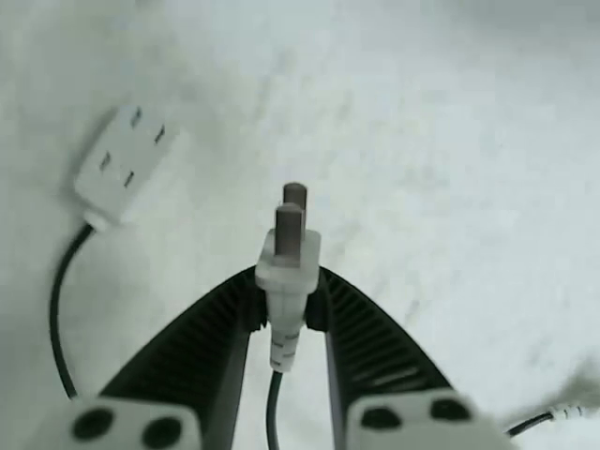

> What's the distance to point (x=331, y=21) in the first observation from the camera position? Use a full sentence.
Along the camera's viewing axis, point (x=331, y=21) in the first observation is 185 millimeters out.
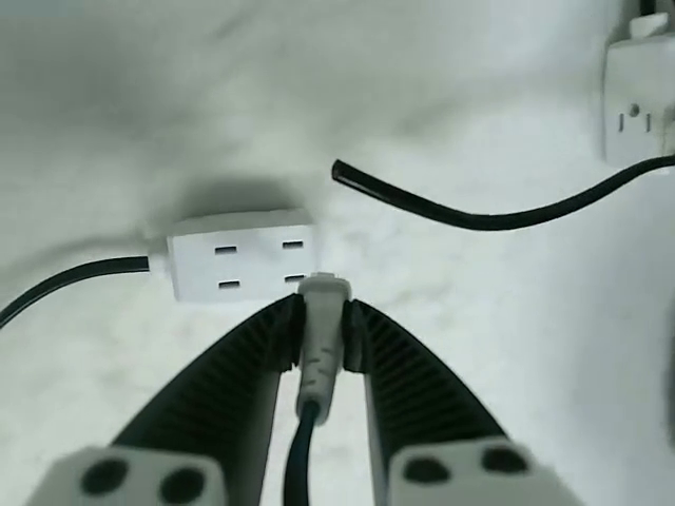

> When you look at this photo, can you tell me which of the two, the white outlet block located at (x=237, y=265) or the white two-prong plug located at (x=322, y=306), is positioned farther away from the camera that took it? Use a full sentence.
Of the white outlet block located at (x=237, y=265) and the white two-prong plug located at (x=322, y=306), the one with the larger depth is the white outlet block.
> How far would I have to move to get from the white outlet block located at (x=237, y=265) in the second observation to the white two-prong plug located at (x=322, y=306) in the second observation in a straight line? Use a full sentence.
The white two-prong plug located at (x=322, y=306) in the second observation lies at a distance from the white outlet block located at (x=237, y=265) in the second observation of about 39 millimeters.
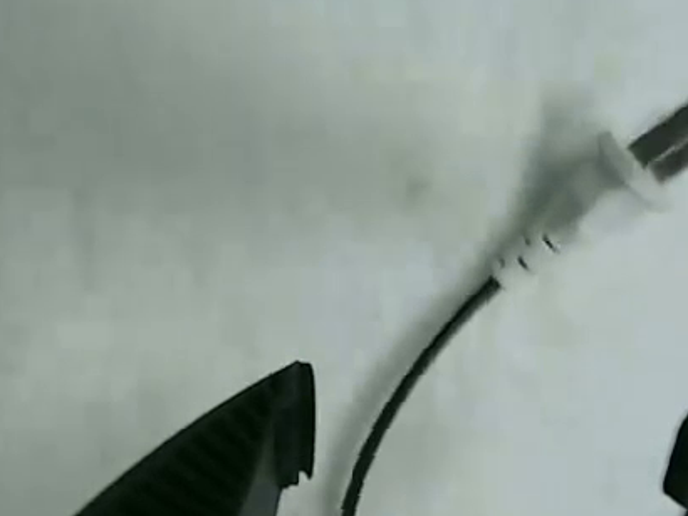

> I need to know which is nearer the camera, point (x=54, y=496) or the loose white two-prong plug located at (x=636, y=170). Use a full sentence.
Of the loose white two-prong plug located at (x=636, y=170) and point (x=54, y=496), the one nearer the lens is the loose white two-prong plug located at (x=636, y=170).
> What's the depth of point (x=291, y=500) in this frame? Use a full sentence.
The range from the camera to point (x=291, y=500) is 188 millimeters.
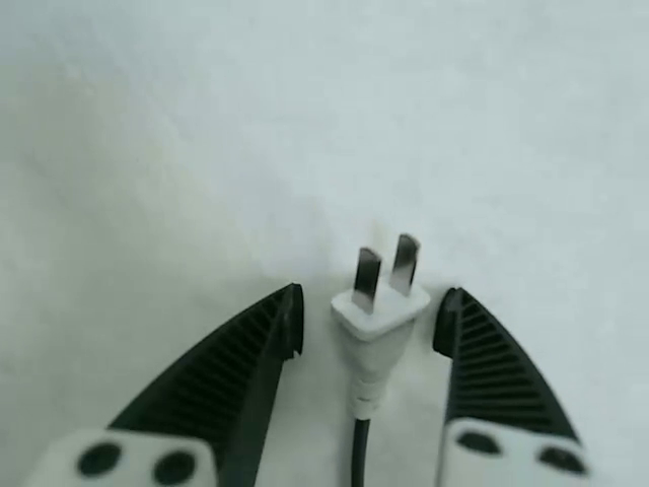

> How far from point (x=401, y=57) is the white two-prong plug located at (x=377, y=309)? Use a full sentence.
The real-world distance between the white two-prong plug located at (x=377, y=309) and point (x=401, y=57) is approximately 65 millimeters.
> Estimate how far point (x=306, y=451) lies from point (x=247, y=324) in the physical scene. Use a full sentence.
Point (x=247, y=324) and point (x=306, y=451) are 50 millimeters apart.
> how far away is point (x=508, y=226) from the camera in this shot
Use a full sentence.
The depth of point (x=508, y=226) is 122 millimeters.
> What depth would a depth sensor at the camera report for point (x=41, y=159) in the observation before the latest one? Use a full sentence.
The camera is separated from point (x=41, y=159) in the observation before the latest one by 168 millimeters.
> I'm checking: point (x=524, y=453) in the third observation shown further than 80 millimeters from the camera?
yes
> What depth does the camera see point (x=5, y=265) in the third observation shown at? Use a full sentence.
From where the picture was taken, point (x=5, y=265) in the third observation shown is about 174 millimeters away.
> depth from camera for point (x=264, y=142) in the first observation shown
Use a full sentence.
Point (x=264, y=142) in the first observation shown has a depth from the camera of 186 millimeters.
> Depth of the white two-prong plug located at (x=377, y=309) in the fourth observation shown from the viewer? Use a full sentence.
As far as I can tell, the white two-prong plug located at (x=377, y=309) in the fourth observation shown is 120 millimeters from the camera.
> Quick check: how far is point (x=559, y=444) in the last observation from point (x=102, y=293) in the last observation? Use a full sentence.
The actual distance between point (x=559, y=444) in the last observation and point (x=102, y=293) in the last observation is close to 122 millimeters.
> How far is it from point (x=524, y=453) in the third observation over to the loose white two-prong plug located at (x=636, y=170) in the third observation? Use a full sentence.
Taking depth into account, point (x=524, y=453) in the third observation and the loose white two-prong plug located at (x=636, y=170) in the third observation are 74 millimeters apart.
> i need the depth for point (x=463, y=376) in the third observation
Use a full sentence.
The camera is separated from point (x=463, y=376) in the third observation by 181 millimeters.
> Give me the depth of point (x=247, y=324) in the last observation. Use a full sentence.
Point (x=247, y=324) in the last observation is at a depth of 114 millimeters.
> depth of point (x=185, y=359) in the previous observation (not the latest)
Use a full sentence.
From the lens, point (x=185, y=359) in the previous observation (not the latest) is about 179 millimeters away.
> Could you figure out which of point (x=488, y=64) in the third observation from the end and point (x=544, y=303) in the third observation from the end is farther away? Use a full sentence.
Of point (x=488, y=64) in the third observation from the end and point (x=544, y=303) in the third observation from the end, the one farther from the camera is point (x=544, y=303) in the third observation from the end.
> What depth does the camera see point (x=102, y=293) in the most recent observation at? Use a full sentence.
The camera is separated from point (x=102, y=293) in the most recent observation by 135 millimeters.
